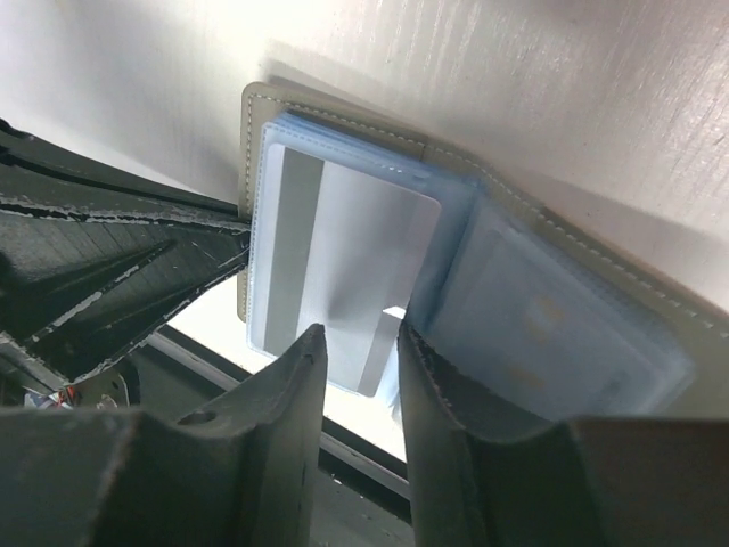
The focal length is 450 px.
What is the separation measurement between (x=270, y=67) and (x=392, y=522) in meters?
0.210

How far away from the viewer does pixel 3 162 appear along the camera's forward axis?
115 millimetres

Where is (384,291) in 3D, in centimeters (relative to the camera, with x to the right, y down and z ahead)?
(0.6, 0.4, 14.0)

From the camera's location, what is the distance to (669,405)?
121 mm

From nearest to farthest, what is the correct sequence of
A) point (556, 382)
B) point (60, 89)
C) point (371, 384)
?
point (556, 382)
point (371, 384)
point (60, 89)

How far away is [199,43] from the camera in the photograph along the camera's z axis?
0.149 m

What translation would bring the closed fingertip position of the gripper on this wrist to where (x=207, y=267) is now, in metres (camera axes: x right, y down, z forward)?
(-0.054, -0.022, 0.006)

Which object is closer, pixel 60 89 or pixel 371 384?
pixel 371 384

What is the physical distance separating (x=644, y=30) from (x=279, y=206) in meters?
0.104

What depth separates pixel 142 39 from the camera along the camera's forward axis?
15.9cm

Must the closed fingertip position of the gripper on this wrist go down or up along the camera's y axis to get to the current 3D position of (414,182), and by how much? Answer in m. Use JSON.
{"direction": "up", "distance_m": 0.044}

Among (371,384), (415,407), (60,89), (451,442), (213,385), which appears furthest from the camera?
(213,385)

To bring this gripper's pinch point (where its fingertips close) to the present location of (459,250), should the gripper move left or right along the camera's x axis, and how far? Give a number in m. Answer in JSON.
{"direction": "right", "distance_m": 0.029}

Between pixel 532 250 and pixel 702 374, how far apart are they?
0.194ft

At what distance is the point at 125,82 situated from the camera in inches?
6.77

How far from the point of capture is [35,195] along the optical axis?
0.111 m

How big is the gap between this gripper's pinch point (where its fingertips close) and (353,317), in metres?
0.006

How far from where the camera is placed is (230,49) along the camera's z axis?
145 mm

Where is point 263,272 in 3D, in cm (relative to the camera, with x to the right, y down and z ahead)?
(-3.6, -0.2, 15.8)

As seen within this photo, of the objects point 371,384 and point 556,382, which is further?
point 371,384

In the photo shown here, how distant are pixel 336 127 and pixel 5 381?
0.125m

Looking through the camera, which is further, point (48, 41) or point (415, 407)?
point (48, 41)

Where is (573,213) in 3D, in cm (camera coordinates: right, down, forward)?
(5.7, -1.8, 12.2)

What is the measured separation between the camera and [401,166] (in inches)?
4.83

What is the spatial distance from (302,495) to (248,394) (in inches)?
1.01

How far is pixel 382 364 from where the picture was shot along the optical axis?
157 mm

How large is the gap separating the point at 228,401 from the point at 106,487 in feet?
0.176
